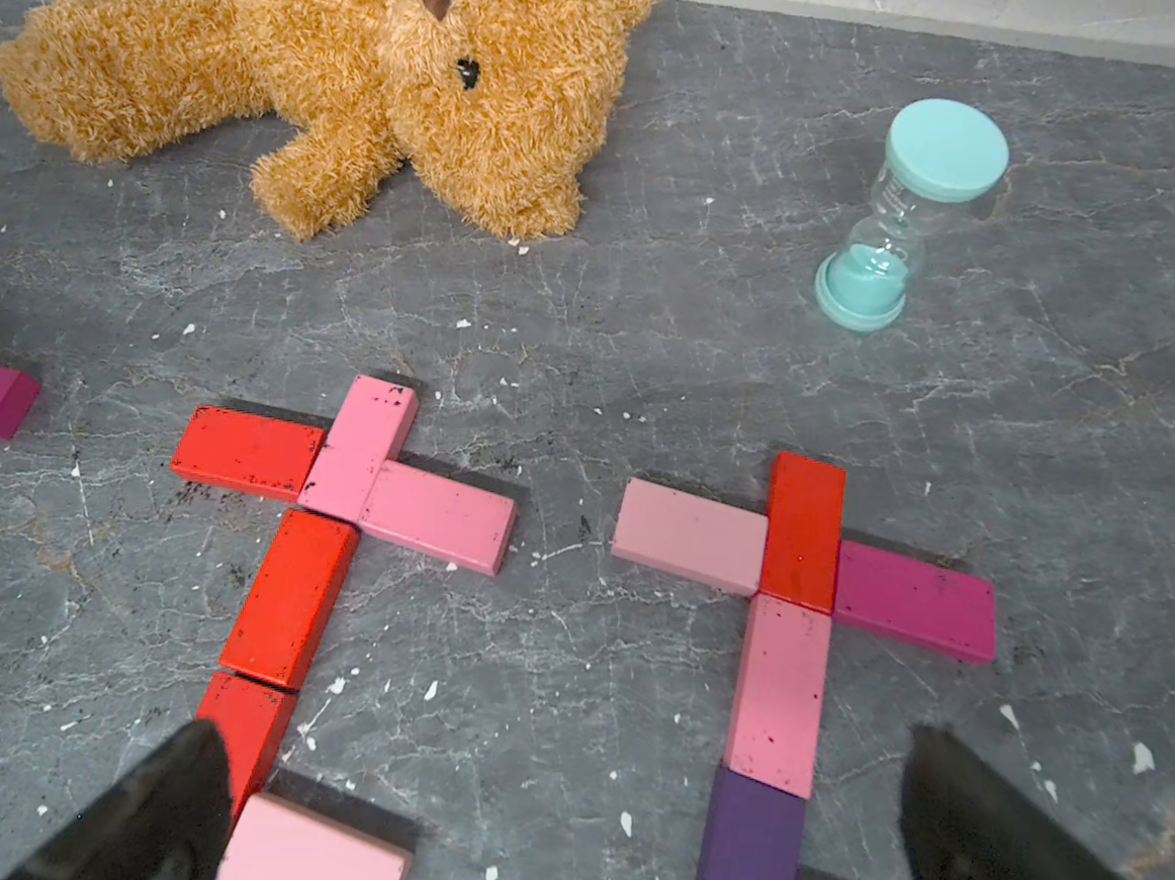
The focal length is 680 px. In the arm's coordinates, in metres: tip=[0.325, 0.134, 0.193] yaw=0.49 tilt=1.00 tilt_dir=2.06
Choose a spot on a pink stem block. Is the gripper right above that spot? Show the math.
Pink stem block: at (438, 515)
Going straight down, the gripper lands at: (576, 783)
Gap right in the picture ≈ -0.058 m
Gap up in the picture ≈ 0.090 m
Picture right, in the arm's axes = (cos(yaw), sin(yaw)) = (cos(0.49), sin(0.49)) = (0.882, 0.471)
Picture up, in the arm's axes = (-sin(yaw), cos(yaw)) = (-0.471, 0.882)
Move = gap right × picture right + gap up × picture up = -0.058 × (0.882, 0.471) + 0.090 × (-0.471, 0.882) = (-0.094, 0.052) m
New position = tip + move = (0.325, 0.134) + (-0.094, 0.052) = (0.231, 0.186) m
Length of the move = √((-0.094)² + 0.052²) = 0.107 m
Lined up (within 0.02 m)? 0.107 ≥ 0.02, so no
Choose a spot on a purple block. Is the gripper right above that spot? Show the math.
Purple block: at (754, 823)
Going straight down, the gripper lands at: (576, 783)
Gap right in the picture ≈ 0.061 m
Gap up in the picture ≈ -0.011 m
Picture right, in the arm's axes = (cos(yaw), sin(yaw)) = (cos(0.49), sin(0.49)) = (0.882, 0.471)
Picture up, in the arm's axes = (-sin(yaw), cos(yaw)) = (-0.471, 0.882)
Move = gap right × picture right + gap up × picture up = 0.061 × (0.882, 0.471) + (-0.011) × (-0.471, 0.882) = (0.059, 0.019) m
New position = tip + move = (0.325, 0.134) + (0.059, 0.019) = (0.384, 0.153) m
Length of the move = √(0.059² + 0.019²) = 0.062 m
Lined up (within 0.02 m)? 0.062 ≥ 0.02, so no
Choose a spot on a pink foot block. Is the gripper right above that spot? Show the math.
Pink foot block: at (694, 536)
Going straight down, the gripper lands at: (576, 783)
Gap right in the picture ≈ 0.047 m
Gap up in the picture ≈ 0.082 m
Picture right, in the arm's axes = (cos(yaw), sin(yaw)) = (cos(0.49), sin(0.49)) = (0.882, 0.471)
Picture up, in the arm's axes = (-sin(yaw), cos(yaw)) = (-0.471, 0.882)
Move = gap right × picture right + gap up × picture up = 0.047 × (0.882, 0.471) + 0.082 × (-0.471, 0.882) = (0.003, 0.094) m
New position = tip + move = (0.325, 0.134) + (0.003, 0.094) = (0.328, 0.228) m
Length of the move = √(0.003² + 0.094²) = 0.094 m
Lined up (within 0.02 m)? 0.094 ≥ 0.02, so no
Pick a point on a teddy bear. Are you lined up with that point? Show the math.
Teddy bear: at (431, 35)
Going straight down, the gripper lands at: (576, 783)
Gap right in the picture ≈ -0.064 m
Gap up in the picture ≈ 0.262 m
Picture right, in the arm's axes = (cos(yaw), sin(yaw)) = (cos(0.49), sin(0.49)) = (0.882, 0.471)
Picture up, in the arm's axes = (-sin(yaw), cos(yaw)) = (-0.471, 0.882)
Move = gap right × picture right + gap up × picture up = -0.064 × (0.882, 0.471) + 0.262 × (-0.471, 0.882) = (-0.180, 0.201) m
New position = tip + move = (0.325, 0.134) + (-0.180, 0.201) = (0.145, 0.335) m
Length of the move = √((-0.180)² + 0.201²) = 0.270 m
Lined up (within 0.02 m)? 0.270 ≥ 0.02, so no
